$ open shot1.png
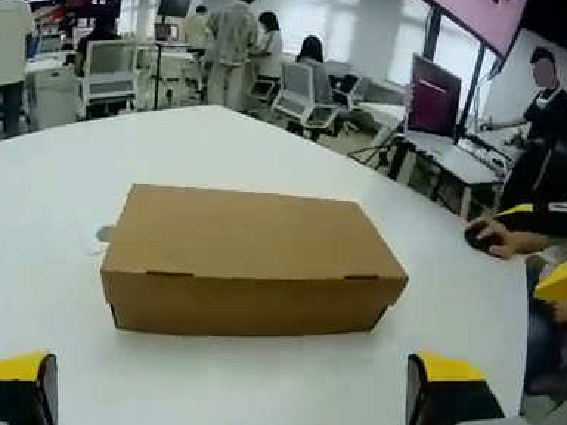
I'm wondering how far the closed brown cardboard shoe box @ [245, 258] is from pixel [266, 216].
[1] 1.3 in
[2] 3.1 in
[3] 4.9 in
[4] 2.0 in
[2]

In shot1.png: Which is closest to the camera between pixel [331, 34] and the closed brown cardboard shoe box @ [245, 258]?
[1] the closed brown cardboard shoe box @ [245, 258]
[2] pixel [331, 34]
[1]

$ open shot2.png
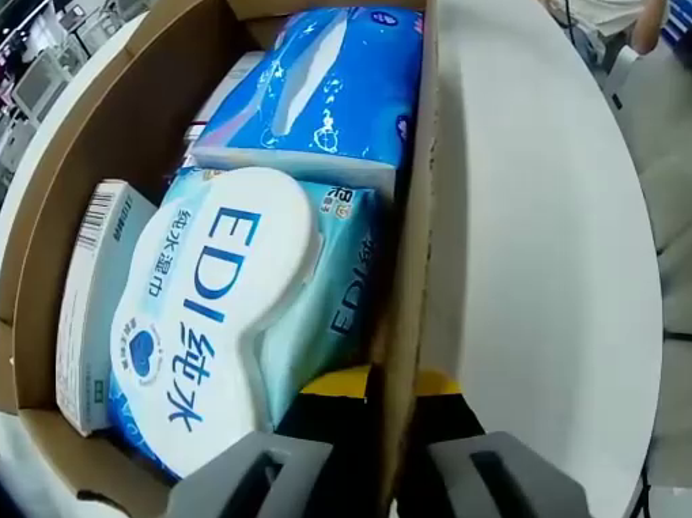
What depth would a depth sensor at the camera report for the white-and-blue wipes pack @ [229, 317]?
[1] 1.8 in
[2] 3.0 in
[2]

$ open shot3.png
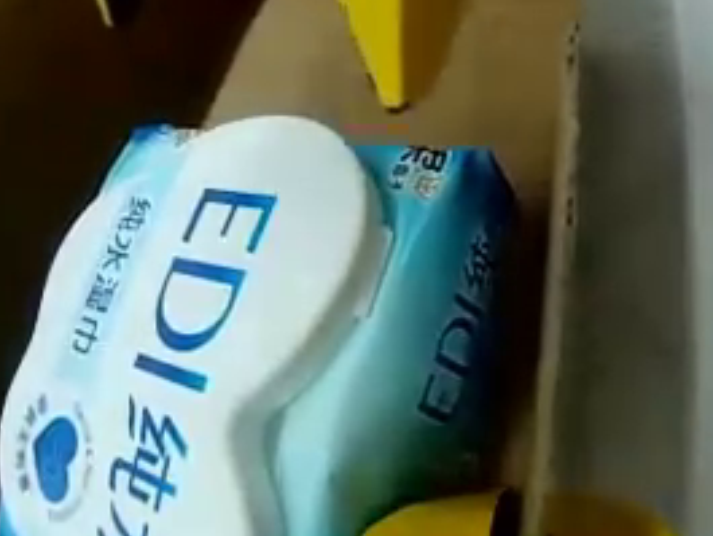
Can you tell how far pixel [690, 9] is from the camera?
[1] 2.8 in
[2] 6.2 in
[2]

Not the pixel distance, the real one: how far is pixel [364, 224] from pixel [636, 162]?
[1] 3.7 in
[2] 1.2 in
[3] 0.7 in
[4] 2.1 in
[1]

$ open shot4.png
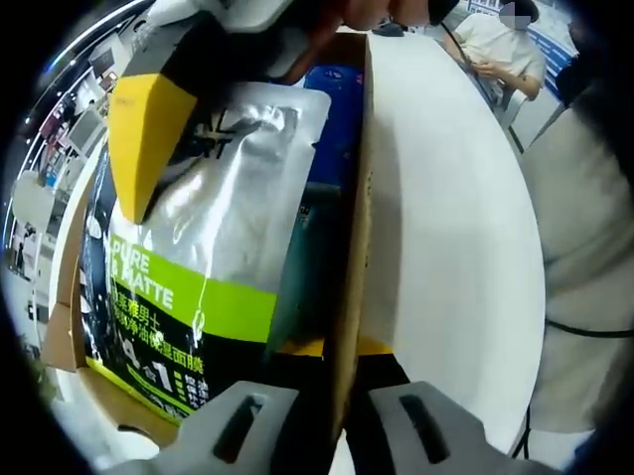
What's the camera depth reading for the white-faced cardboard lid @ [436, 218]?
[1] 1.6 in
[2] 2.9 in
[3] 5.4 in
[3]

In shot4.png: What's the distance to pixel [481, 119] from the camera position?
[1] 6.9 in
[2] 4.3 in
[1]

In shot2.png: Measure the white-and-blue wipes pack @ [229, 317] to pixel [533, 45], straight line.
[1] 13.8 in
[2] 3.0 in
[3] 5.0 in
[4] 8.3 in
[1]

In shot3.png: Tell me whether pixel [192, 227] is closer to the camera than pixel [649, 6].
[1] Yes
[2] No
[1]

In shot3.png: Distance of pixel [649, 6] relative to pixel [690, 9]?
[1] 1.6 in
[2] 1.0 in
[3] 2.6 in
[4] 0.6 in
[4]

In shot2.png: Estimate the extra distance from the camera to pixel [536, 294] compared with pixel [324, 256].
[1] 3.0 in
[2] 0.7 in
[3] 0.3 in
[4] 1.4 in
[4]

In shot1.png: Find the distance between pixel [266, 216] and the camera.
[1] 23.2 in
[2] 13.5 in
[2]

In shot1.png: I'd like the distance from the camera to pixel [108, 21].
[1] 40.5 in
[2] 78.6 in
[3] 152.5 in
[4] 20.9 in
[2]

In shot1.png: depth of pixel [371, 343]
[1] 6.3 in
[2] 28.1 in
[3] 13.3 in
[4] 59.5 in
[3]

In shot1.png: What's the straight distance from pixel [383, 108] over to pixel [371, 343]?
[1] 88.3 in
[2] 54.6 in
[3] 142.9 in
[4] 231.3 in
[1]

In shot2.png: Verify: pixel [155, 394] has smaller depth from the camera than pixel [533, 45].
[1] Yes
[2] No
[1]

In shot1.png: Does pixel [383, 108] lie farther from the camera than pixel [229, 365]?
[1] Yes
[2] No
[1]

